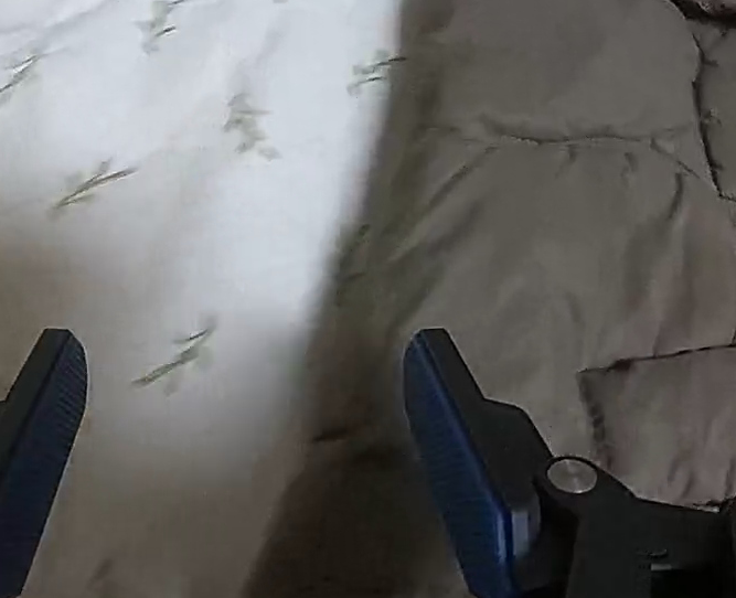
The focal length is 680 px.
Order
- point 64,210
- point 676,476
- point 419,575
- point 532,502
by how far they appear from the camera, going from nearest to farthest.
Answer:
point 532,502, point 419,575, point 676,476, point 64,210

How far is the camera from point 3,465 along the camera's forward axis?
0.255 ft

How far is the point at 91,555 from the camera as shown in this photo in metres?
0.14

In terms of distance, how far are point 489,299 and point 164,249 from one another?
86 millimetres

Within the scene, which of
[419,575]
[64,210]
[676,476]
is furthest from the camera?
[64,210]

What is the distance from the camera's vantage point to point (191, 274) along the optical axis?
0.18 meters

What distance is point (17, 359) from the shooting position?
6.03 inches

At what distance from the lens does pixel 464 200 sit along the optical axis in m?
0.17

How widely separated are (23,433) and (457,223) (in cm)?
11.7

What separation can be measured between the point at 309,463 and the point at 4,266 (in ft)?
0.31

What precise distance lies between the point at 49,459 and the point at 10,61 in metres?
0.16

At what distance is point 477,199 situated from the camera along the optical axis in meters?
0.17

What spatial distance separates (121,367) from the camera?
161mm

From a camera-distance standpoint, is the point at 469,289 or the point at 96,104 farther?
the point at 96,104

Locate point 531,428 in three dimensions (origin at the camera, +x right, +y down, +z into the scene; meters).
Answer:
(0.024, 0.019, 0.097)

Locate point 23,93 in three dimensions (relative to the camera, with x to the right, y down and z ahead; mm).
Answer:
(-108, -63, 186)

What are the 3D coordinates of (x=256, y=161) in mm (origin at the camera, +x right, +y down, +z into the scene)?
(-33, -40, 195)

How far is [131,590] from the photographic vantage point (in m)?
0.14

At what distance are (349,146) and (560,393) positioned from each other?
10.3 cm

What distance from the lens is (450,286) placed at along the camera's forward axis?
161mm

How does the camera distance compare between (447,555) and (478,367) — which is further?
(478,367)

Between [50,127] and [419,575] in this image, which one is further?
[50,127]

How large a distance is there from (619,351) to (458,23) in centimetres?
11.5
